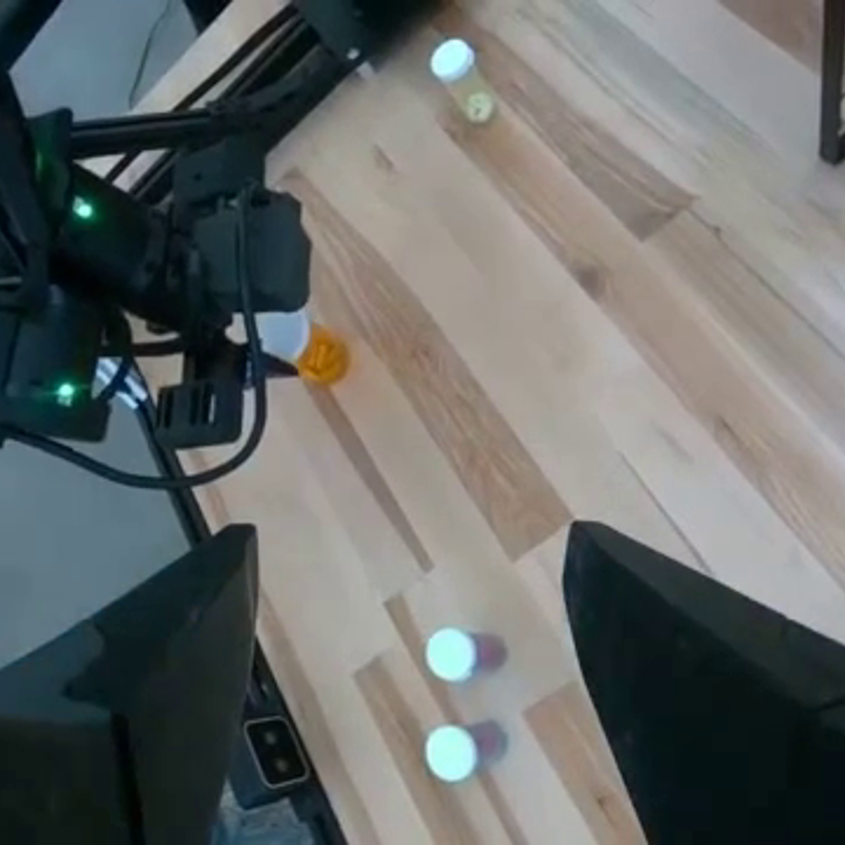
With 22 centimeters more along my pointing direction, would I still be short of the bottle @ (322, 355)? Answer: yes
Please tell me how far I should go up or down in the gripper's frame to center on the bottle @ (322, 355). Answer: 8.8 centimeters down
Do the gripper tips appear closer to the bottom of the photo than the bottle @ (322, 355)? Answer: yes
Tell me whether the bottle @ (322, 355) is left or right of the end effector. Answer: left
